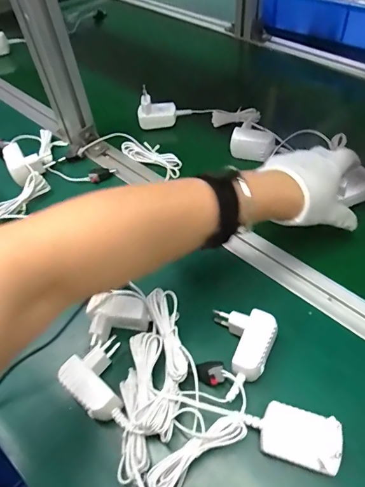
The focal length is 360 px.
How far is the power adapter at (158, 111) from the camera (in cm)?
57.6
